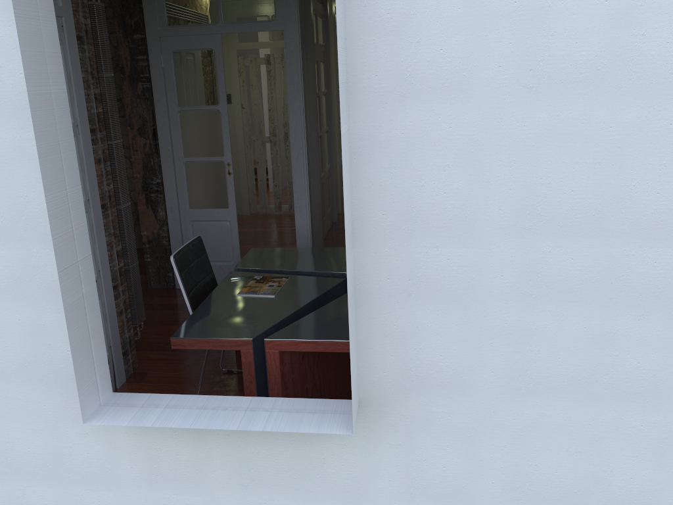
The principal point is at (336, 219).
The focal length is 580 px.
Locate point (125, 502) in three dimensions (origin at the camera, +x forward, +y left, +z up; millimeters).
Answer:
(2348, 850, -1138)

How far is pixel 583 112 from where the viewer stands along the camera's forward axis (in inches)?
69.3

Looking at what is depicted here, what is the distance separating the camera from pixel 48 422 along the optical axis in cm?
230

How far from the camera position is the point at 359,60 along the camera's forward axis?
71.2 inches

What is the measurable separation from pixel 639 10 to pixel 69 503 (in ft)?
8.97

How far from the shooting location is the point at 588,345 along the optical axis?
1.94 meters

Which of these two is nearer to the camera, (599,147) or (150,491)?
(599,147)

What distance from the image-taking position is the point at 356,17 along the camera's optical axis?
5.83 feet

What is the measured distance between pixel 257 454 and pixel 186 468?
1.00ft

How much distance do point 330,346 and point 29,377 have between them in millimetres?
1227

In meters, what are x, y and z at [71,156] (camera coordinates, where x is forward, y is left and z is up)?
(1.97, 0.90, 0.21)

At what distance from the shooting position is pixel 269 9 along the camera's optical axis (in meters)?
4.60

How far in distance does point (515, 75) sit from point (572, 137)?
0.86 feet

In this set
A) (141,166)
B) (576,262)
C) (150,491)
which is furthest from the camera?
(141,166)

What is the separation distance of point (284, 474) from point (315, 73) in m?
4.40

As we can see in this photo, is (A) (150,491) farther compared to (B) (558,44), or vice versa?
(A) (150,491)

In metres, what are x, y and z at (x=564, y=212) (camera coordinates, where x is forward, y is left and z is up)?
(1.84, -0.72, 0.02)

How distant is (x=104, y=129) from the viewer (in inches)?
137

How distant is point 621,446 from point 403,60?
1508 millimetres

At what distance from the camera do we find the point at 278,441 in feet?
7.18

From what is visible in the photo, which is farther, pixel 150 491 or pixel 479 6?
pixel 150 491

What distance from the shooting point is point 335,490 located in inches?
87.0

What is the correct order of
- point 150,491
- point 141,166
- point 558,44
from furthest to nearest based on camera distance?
point 141,166 → point 150,491 → point 558,44
